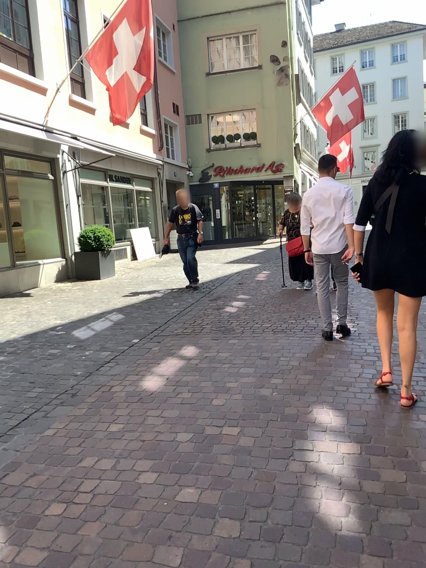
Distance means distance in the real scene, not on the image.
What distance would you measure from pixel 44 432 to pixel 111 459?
0.64 m

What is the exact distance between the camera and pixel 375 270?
3018 mm

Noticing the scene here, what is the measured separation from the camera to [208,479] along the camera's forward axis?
7.64 ft

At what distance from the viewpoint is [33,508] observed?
220 centimetres

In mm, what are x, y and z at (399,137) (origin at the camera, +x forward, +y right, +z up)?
(2799, 1096, 855)

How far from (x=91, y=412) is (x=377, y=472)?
1878 mm

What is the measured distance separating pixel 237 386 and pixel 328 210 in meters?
1.92

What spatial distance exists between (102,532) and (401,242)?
2.24 meters

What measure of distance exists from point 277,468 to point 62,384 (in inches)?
84.4

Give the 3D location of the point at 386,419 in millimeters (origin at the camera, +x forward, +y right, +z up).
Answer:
(2879, 1046, -833)

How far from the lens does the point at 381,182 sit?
9.59 ft

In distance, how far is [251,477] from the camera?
2.33m

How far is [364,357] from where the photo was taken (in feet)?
13.3

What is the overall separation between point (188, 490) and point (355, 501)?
29.9 inches

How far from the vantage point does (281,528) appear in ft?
6.38

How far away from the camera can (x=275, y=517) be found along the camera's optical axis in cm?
202

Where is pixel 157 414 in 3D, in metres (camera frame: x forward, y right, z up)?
(3.12, -0.37, -0.87)

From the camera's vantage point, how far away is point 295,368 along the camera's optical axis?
12.6ft
